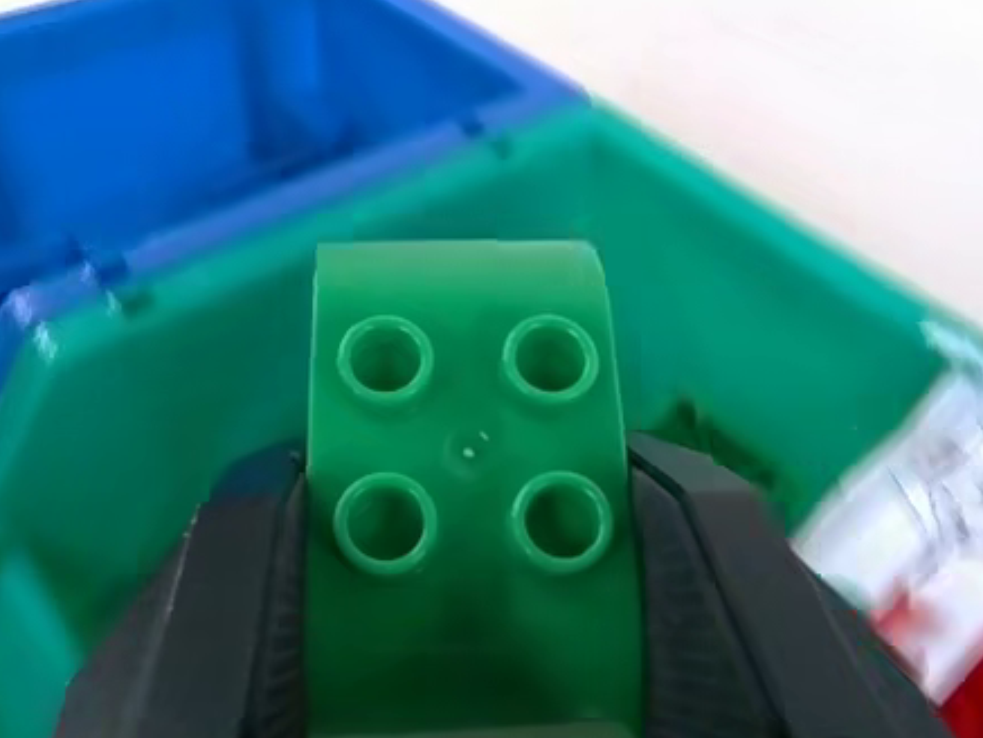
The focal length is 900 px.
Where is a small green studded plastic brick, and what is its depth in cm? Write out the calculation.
Position in the image: (473, 586)
Edges: (313, 511), (628, 511)
Apparent size = 628 − 313 = 315 px
Physical size ≈ 2.9 cm
Depth = focal length × physical size / apparent size = 900 × 2.9 / 315 = 8.3 cm
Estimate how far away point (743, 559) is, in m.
0.068
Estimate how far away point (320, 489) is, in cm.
8.3
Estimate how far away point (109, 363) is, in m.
0.155
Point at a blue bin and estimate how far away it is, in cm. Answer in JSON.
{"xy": [7, 167], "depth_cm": 24.9}
